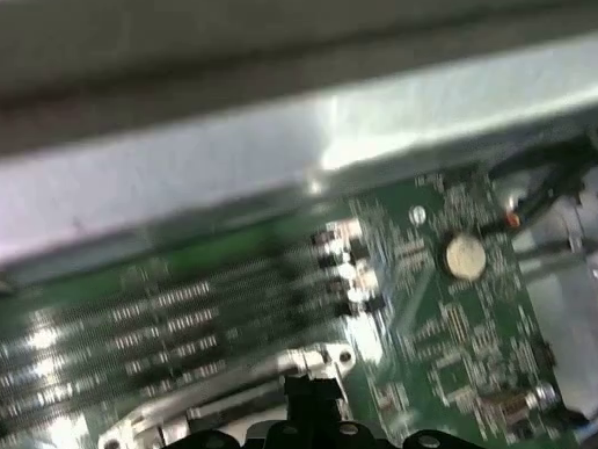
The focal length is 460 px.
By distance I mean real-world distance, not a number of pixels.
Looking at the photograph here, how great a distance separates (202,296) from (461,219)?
0.405 ft

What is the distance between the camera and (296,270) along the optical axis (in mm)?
190

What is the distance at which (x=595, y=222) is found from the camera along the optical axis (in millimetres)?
248

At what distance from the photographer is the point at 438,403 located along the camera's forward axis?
202mm

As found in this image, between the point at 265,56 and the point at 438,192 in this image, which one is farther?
the point at 438,192

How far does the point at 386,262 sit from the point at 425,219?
0.093ft

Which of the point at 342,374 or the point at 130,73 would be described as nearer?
the point at 130,73

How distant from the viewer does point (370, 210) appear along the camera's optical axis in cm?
20.4

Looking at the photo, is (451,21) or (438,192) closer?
(451,21)

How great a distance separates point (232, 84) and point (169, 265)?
150mm

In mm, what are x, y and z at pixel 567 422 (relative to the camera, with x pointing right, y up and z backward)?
(120, -88, -207)

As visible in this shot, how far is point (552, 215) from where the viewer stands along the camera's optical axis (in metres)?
0.249

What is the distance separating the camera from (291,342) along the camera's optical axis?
18.6cm

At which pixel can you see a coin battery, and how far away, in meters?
(464, 254), 0.207 meters

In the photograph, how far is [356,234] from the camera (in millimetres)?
182

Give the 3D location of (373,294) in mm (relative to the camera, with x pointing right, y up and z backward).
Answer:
(29, -27, -181)

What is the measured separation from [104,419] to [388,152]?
0.168m

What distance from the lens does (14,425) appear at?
0.157 metres
